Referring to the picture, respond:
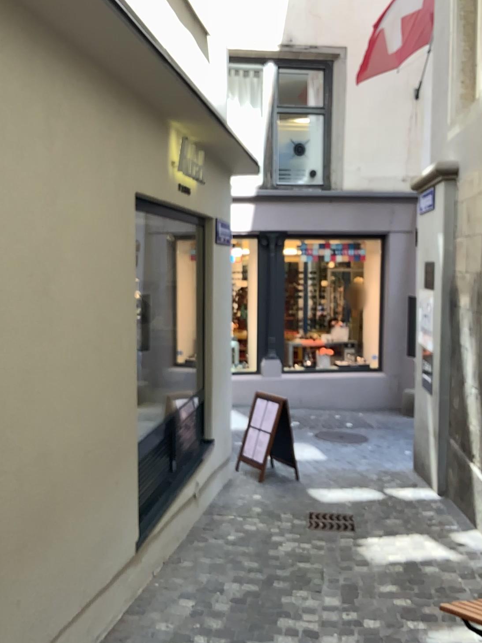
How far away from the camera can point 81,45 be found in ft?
9.22

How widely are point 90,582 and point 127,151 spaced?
2.08 m

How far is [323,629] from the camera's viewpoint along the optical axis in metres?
3.59

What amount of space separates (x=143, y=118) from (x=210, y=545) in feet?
9.14

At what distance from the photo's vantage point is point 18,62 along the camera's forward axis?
241 cm

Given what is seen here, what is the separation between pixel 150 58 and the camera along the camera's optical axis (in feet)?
9.76

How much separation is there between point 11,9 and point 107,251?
120 cm

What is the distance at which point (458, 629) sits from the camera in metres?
3.49

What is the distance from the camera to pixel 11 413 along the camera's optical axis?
241cm

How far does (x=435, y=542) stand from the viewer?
195 inches

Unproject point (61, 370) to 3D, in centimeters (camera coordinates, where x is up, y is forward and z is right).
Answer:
(-20, 284, -72)

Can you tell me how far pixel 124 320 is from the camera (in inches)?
136

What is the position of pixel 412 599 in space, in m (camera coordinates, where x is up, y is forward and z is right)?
(-1.54, 3.97, 0.95)

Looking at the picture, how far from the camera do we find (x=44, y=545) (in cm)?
270

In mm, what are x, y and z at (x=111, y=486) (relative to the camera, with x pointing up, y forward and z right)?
(-808, 3496, -637)
